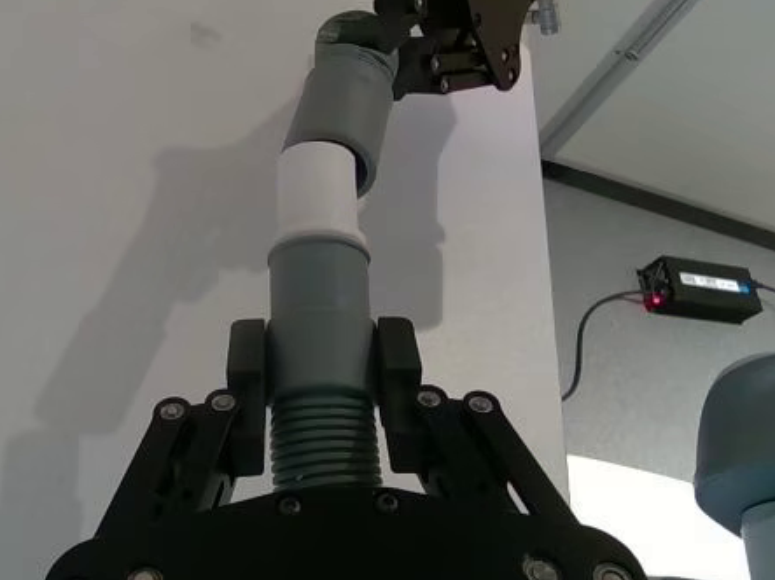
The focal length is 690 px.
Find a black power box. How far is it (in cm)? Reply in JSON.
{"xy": [677, 285], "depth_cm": 143.4}
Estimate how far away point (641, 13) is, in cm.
120.4
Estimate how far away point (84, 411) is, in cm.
25.6
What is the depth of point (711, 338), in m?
1.494
